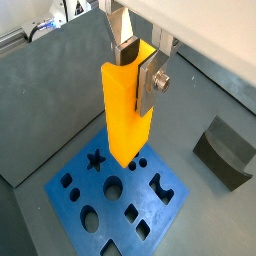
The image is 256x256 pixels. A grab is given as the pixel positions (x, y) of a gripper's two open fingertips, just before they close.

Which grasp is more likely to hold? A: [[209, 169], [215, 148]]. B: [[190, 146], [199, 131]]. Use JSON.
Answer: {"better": "A", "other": "off_balance"}

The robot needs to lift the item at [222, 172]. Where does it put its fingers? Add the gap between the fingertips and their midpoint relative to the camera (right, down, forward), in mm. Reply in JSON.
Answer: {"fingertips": [[218, 178], [229, 161]], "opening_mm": 54, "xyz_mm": [245, 75, 384]}

